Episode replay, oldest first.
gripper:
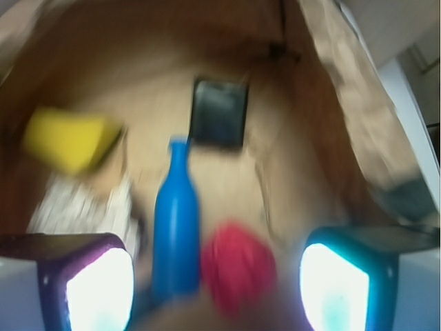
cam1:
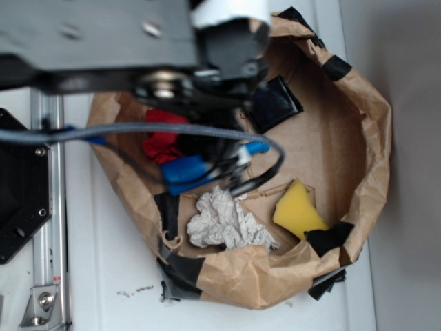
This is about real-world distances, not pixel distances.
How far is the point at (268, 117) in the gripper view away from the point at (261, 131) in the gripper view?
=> 1.5 cm.
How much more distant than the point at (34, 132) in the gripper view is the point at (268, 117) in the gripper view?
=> 4.1 cm.
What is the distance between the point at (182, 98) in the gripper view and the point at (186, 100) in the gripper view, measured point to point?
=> 0.4 cm.
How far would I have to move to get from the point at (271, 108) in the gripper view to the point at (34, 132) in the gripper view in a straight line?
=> 18.9 cm.
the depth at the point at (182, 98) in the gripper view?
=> 19.8 cm.
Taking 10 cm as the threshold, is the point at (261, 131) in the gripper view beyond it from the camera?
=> Yes.
